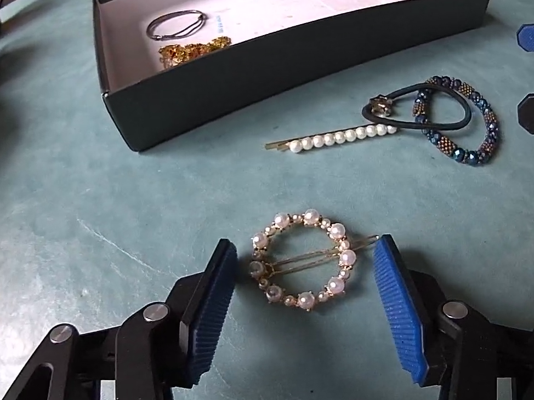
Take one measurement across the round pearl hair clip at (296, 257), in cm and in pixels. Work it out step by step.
Real span: about 4.0 cm
Endpoints: (252, 237), (346, 281)
Span in pixels = sqrt((346 - 252)^2 + (281 - 237)^2) = 104 px
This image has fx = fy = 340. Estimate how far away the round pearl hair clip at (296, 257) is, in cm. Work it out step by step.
Depth = focal length * real span / span in pixels = 340 * 4.0 / 104 = 13.1 cm
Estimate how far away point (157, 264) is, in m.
0.124
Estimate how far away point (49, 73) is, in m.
0.211
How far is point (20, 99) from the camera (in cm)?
19.3
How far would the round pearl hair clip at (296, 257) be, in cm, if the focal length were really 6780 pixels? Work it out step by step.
Depth = focal length * real span / span in pixels = 6780 * 4.0 / 104 = 260.8 cm
